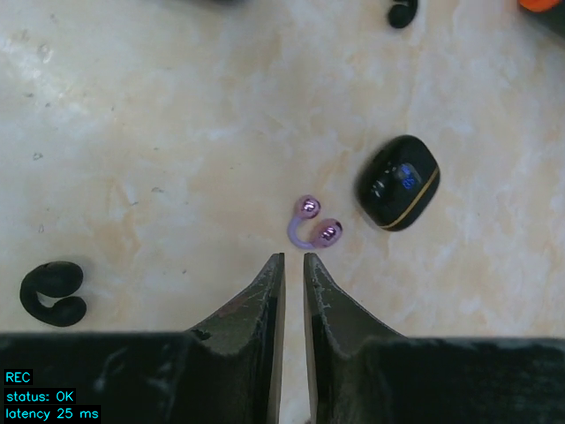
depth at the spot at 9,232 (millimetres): 153
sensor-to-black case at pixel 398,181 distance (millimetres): 207
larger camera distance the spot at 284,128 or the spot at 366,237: spot at 366,237
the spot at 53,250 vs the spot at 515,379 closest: spot at 515,379
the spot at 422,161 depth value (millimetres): 212
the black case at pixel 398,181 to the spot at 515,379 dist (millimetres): 184
